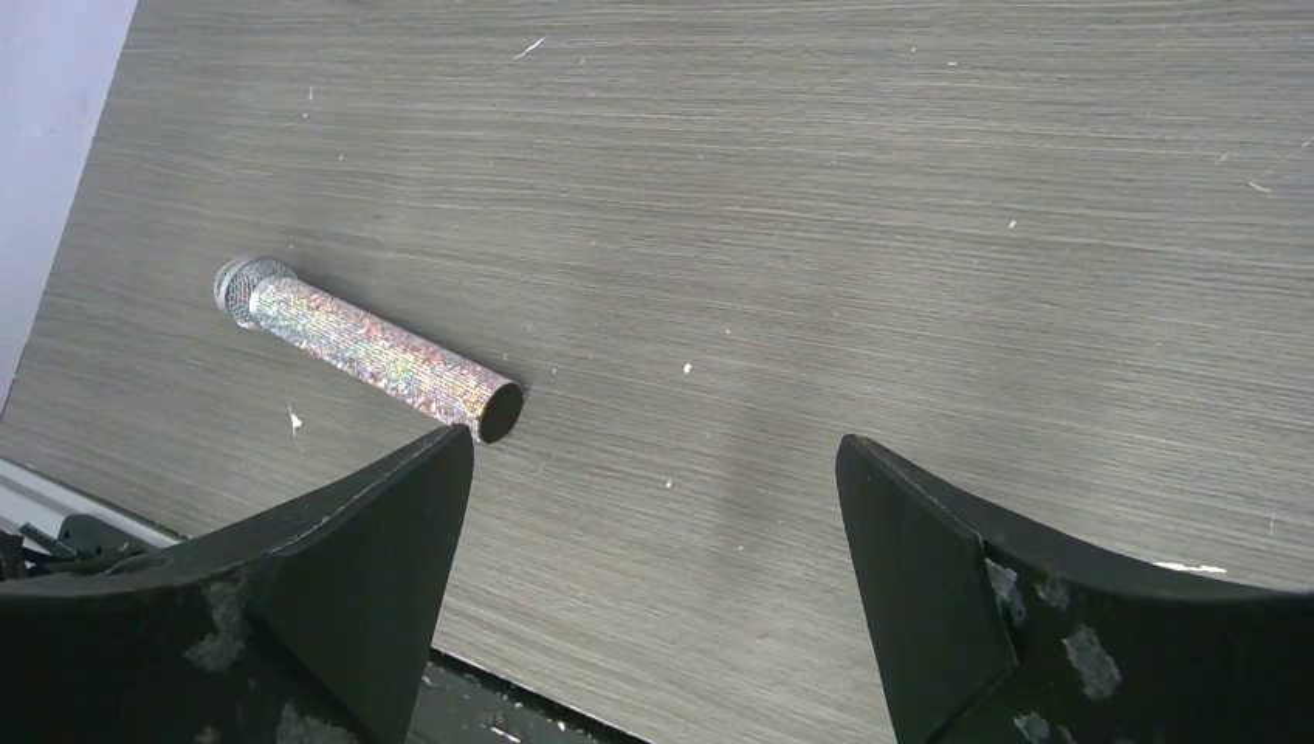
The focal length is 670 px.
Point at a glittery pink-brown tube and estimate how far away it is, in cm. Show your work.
Location: (372, 352)
Edges: (353, 375), (380, 319)
Apparent size = sqrt((380 - 353)**2 + (375 - 319)**2) = 62 px
Real size ~ 3.6 cm
Distance from the camera = focal length * real size / apparent size = 670 * 3.6 / 62 = 38.9 cm
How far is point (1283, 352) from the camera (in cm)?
27.4
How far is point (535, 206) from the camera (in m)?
0.409
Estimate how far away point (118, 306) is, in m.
0.529
